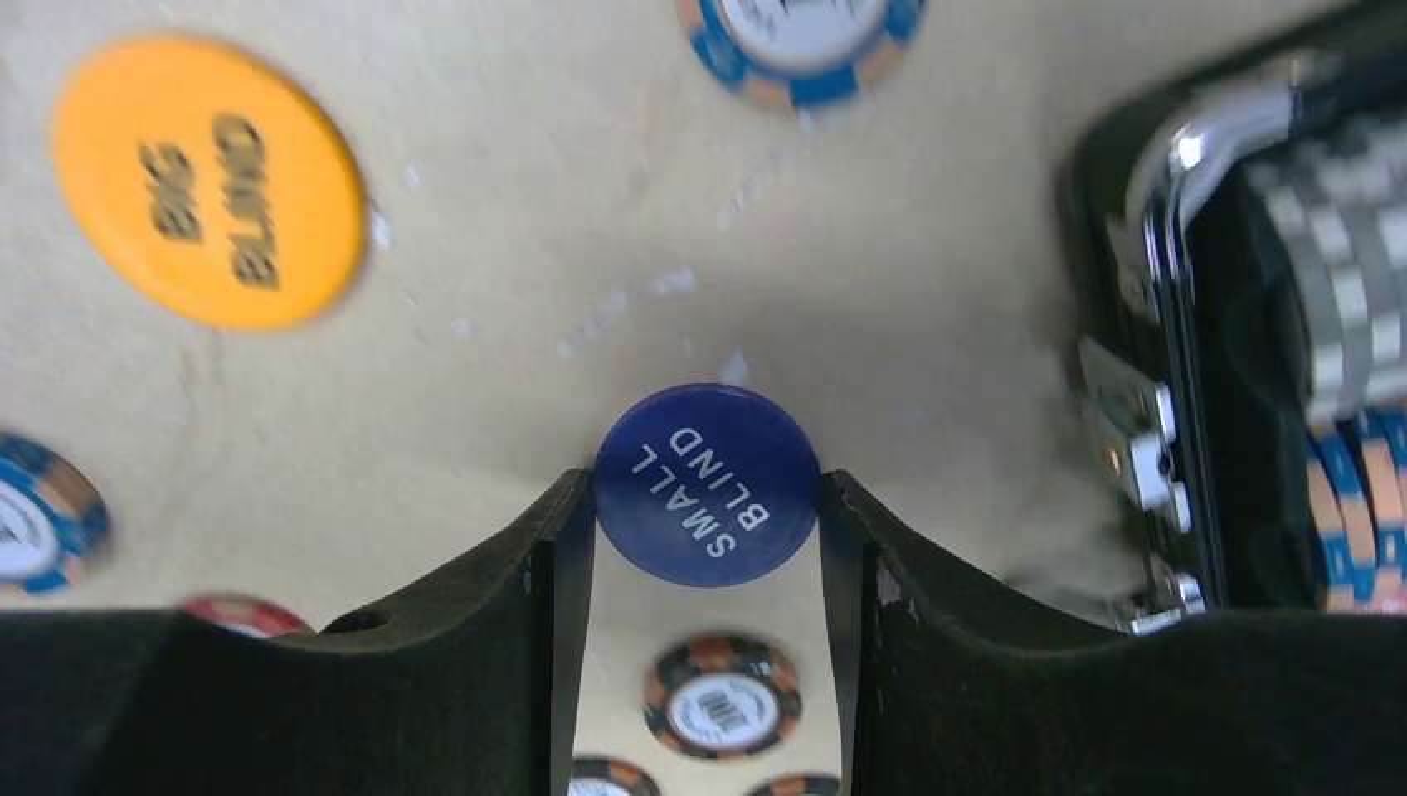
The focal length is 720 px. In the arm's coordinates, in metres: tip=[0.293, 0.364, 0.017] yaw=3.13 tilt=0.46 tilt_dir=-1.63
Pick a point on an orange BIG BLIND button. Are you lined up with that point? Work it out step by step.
Orange BIG BLIND button: pixel (203, 158)
Going straight down, the gripper lands at: (709, 483)
Offset right in the image: about -0.084 m
Offset up in the image: about 0.064 m
Image right, in the arm's axes = (cos(yaw), sin(yaw)) = (cos(3.13), sin(3.13)) = (-1.000, 0.012)
Image up, in the arm's axes = (-sin(yaw), cos(yaw)) = (-0.012, -1.000)
Move = offset right * image right + offset up * image up = -0.084 * (-1.000, 0.012) + 0.064 * (-0.012, -1.000) = (0.083, -0.065) m
Goal = tip + move = (0.293, 0.364) + (0.083, -0.065) = (0.376, 0.299) m
Distance to move = sqrt(0.083^2 + (-0.065)^2) = 0.105 m
Lined up (within 0.02 m)? 0.105 >= 0.02, so no
